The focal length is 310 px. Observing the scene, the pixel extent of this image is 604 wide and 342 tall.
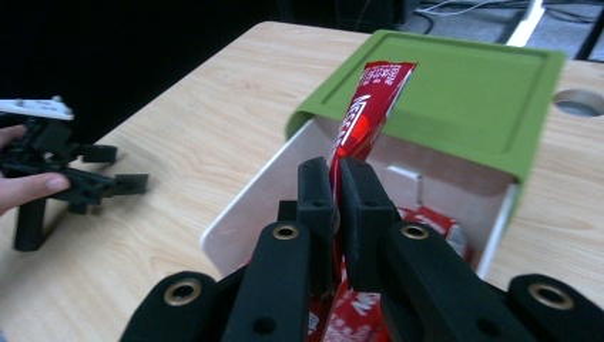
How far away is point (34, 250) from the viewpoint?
0.34m

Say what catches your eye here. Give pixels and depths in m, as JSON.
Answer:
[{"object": "green lid", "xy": [463, 93], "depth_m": 0.201}]

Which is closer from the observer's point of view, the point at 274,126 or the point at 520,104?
the point at 520,104

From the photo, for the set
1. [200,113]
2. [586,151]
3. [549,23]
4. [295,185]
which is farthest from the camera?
[549,23]

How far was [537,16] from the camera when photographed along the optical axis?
4.972ft

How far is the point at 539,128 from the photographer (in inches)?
6.49

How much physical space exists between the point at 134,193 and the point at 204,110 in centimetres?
16.8

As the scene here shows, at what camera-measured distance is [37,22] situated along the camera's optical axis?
700mm

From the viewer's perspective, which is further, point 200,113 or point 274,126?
point 200,113

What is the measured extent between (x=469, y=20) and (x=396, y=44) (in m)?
1.82

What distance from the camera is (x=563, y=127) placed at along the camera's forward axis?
12.77 inches

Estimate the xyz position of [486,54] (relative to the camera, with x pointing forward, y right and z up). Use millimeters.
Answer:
(225, 135, 85)

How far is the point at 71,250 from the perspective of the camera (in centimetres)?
34.0

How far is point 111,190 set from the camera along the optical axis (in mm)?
329

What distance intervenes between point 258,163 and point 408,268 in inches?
12.58

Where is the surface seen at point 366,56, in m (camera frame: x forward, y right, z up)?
(0.251, 0.053, 0.093)

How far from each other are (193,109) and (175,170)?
127 millimetres

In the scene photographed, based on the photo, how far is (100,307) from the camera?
287 millimetres
